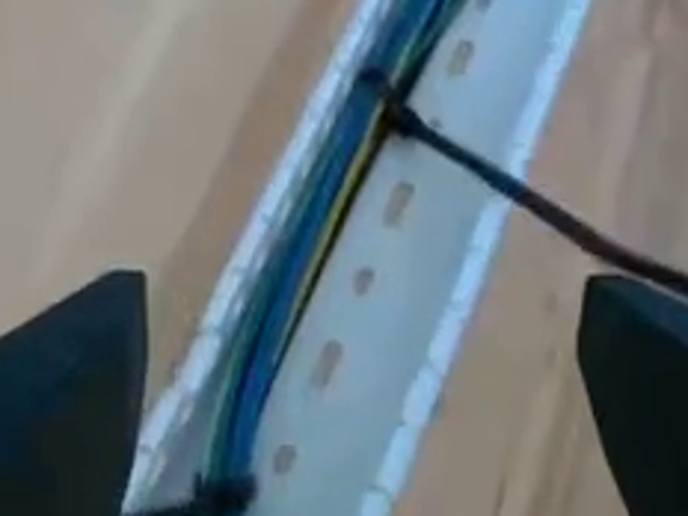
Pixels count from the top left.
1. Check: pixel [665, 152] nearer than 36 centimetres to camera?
yes
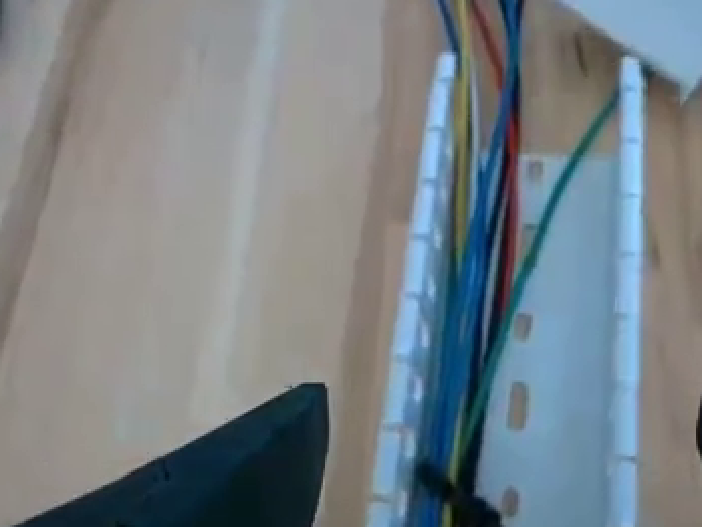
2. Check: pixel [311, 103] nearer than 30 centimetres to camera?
yes
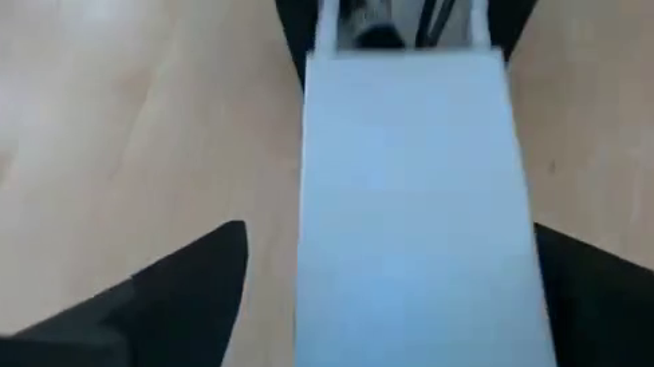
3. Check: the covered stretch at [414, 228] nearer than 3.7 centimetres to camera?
no
